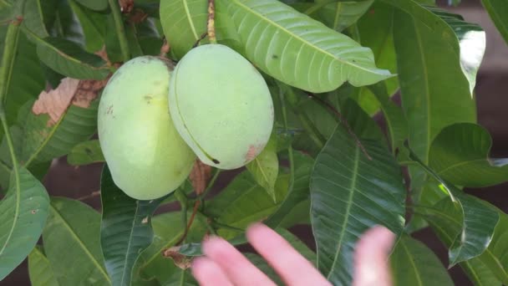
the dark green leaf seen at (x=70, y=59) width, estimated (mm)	29
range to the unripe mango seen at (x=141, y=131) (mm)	804
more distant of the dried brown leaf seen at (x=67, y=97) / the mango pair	dried brown leaf
